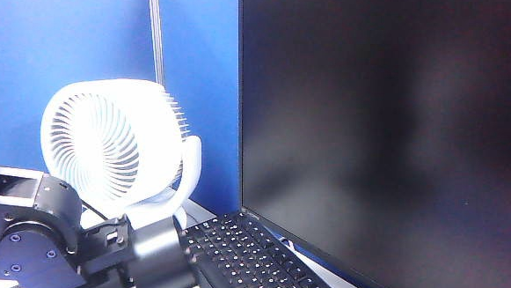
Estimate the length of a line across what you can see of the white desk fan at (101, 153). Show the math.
Physical size ≈ 24.3 cm
Edge pixels: (43, 153), (200, 153)
Size in pixels = 200 - 43 = 157 px
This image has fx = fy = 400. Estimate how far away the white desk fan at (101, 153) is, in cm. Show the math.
Depth = focal length × physical size / size in pixels = 400 × 24.3 / 157 = 61.9 cm
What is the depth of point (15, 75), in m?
0.619
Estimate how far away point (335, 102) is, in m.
0.372
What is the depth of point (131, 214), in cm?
68.1
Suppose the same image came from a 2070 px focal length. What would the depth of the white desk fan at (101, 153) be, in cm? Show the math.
Depth = focal length × physical size / size in pixels = 2070 × 24.3 / 157 = 320.4 cm
